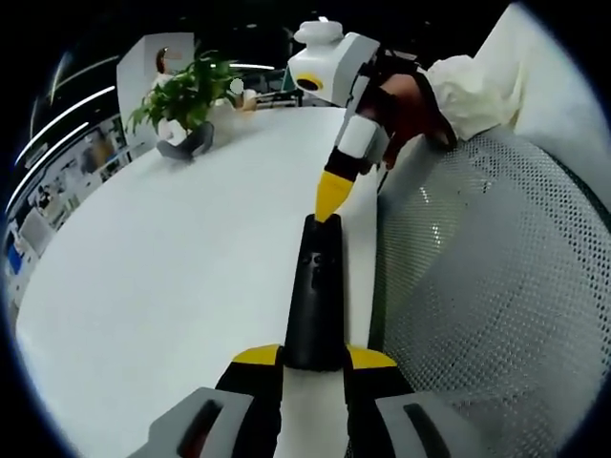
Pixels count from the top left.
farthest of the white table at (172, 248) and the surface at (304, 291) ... The white table at (172, 248)
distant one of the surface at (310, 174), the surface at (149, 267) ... The surface at (310, 174)
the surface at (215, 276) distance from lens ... 16.7 centimeters
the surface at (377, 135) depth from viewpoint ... 12.6 centimeters
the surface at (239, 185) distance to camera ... 29.0 centimeters
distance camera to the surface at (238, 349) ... 12.0 centimeters
